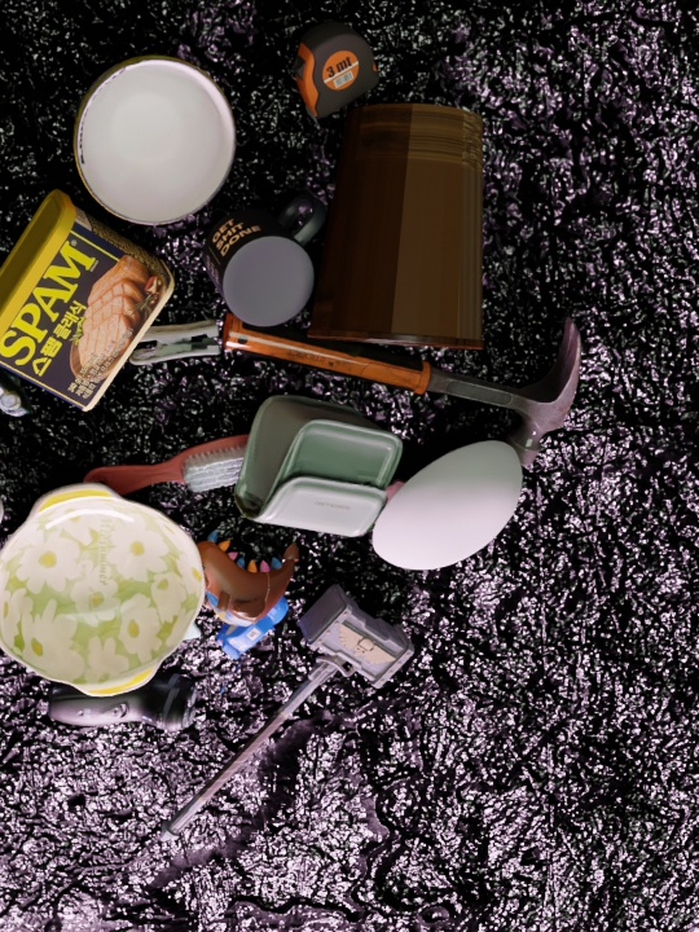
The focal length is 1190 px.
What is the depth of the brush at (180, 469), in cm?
102.6
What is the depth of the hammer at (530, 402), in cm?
100.2
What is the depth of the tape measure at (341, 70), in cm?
88.6
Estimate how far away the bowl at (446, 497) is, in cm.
103.9
